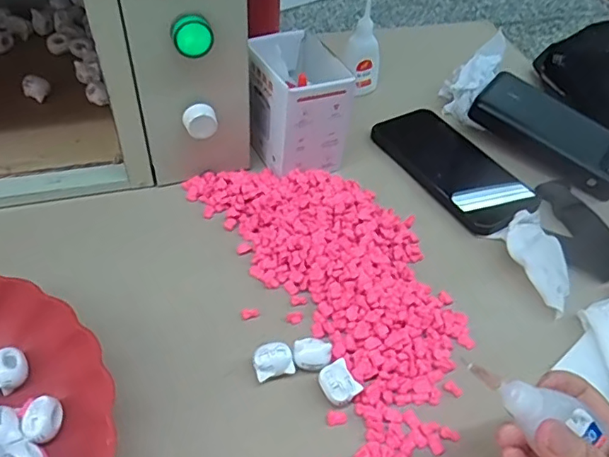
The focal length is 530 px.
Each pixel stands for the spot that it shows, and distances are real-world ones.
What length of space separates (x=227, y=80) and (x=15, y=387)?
0.263 m

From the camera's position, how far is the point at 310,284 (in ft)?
1.305

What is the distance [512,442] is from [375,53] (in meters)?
0.427

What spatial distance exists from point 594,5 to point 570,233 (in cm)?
54.8

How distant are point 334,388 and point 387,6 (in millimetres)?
611

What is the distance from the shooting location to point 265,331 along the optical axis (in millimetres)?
374

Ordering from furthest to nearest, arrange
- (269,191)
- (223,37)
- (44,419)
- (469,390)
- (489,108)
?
(489,108) → (269,191) → (223,37) → (469,390) → (44,419)

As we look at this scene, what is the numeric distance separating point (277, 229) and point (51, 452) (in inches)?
8.43

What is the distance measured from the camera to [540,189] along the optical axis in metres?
0.497

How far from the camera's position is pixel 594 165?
1.596 ft

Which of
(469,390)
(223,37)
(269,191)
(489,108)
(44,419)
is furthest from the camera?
(489,108)

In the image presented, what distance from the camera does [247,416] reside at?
0.330 meters

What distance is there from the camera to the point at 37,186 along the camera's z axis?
44.5 cm

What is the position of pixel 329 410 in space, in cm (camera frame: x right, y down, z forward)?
(1.6, 11.6, 33.4)

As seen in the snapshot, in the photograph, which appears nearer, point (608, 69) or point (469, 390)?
point (469, 390)

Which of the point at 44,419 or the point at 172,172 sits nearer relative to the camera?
the point at 44,419

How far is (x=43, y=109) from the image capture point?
0.507m

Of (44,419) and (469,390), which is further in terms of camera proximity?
(469,390)

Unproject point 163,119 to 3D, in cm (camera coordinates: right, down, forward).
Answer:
(-11.4, -8.8, 42.3)

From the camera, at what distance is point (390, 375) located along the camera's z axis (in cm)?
34.9

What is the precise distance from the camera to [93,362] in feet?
0.986

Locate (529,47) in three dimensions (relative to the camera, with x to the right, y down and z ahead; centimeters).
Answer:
(30.3, -24.3, 70.7)

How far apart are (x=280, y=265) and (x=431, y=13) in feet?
1.694
